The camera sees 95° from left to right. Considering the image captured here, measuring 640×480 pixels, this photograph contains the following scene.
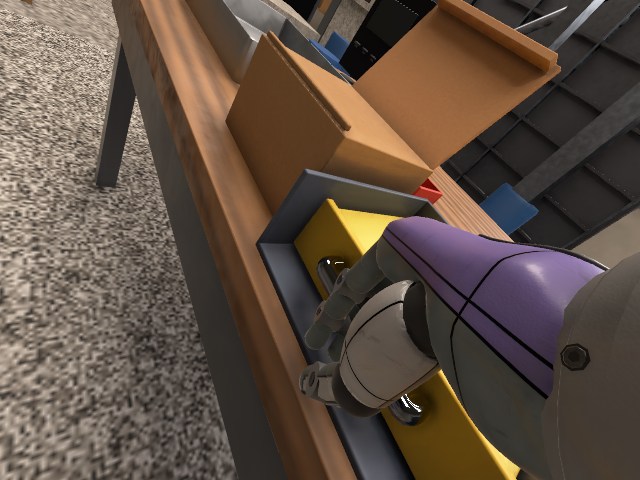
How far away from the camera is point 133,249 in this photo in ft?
3.869

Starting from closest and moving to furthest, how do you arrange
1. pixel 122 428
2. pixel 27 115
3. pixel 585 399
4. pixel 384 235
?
pixel 585 399 → pixel 384 235 → pixel 122 428 → pixel 27 115

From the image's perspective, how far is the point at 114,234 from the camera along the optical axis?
3.861 ft

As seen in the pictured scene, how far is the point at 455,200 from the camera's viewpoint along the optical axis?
0.978 metres

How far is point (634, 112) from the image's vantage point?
8.982 feet

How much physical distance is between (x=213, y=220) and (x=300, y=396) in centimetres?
20.1

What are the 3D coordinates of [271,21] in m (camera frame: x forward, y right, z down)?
(1.007, -0.165, -0.744)

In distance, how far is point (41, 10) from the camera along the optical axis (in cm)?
195.0

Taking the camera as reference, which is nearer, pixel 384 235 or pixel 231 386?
pixel 384 235

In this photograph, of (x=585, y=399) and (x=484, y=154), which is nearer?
(x=585, y=399)

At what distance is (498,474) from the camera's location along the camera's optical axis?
0.561 feet

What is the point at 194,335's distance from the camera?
108.6 cm

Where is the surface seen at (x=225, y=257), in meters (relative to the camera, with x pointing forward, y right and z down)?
(0.303, -0.097, 0.018)

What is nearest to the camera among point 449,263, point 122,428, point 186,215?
point 449,263

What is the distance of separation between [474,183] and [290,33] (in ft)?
13.750

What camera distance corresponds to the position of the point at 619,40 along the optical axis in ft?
10.994

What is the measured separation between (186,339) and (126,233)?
0.516m

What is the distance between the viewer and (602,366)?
4.0 centimetres

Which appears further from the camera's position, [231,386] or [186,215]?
[186,215]

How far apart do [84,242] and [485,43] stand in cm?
132.0

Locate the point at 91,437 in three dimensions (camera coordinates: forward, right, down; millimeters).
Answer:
(764, -591, 511)

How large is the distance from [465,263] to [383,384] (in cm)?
4.7

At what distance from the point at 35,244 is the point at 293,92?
1157mm
